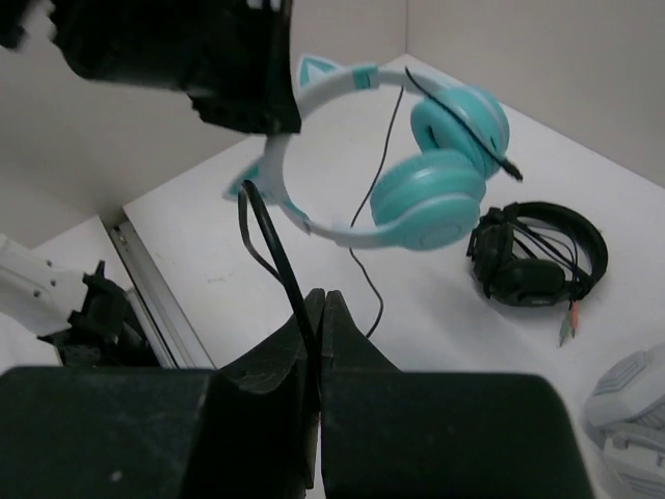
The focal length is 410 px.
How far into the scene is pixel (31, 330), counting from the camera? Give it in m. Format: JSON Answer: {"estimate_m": 0.424}
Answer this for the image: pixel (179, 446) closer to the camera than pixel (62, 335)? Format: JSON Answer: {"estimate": true}
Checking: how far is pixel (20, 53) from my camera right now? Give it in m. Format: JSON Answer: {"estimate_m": 0.521}
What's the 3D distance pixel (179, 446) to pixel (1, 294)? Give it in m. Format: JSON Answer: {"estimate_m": 0.472}
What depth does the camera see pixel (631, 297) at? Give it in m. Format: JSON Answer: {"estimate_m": 0.532}
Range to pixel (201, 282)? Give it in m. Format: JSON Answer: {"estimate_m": 0.621}
